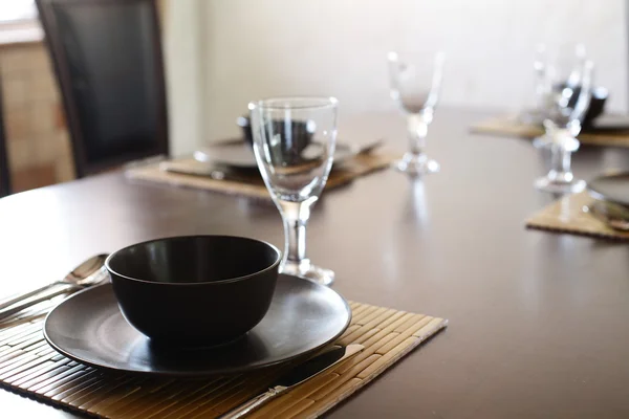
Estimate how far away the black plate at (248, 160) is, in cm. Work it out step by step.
Edge pixels: (193, 154), (352, 154)
True span ≈ 25.4 cm
Span in the image = 352 - 193 = 159 px
Focal length ≈ 880 px
Depth = focal length · true span / span in the image = 880 · 25.4 / 159 = 140.6 cm
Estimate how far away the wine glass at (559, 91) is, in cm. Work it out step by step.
Edge pixels: (552, 47), (549, 147)
True span ≈ 15.5 cm
Span in the image = √((552 - 549)² + (147 - 47)²) = 100 px
Depth = focal length · true span / span in the image = 880 · 15.5 / 100 = 136.4 cm
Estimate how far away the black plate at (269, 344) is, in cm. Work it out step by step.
Edge pixels: (43, 336), (350, 319)
True span ≈ 22.6 cm
Span in the image = √((350 - 43)² + (336 - 319)²) = 307 px
Depth = focal length · true span / span in the image = 880 · 22.6 / 307 = 64.8 cm
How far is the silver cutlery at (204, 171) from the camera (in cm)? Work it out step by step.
Edge pixels: (160, 164), (261, 180)
True span ≈ 15.6 cm
Span in the image = √((261 - 160)² + (180 - 164)²) = 102 px
Depth = focal length · true span / span in the image = 880 · 15.6 / 102 = 134.6 cm
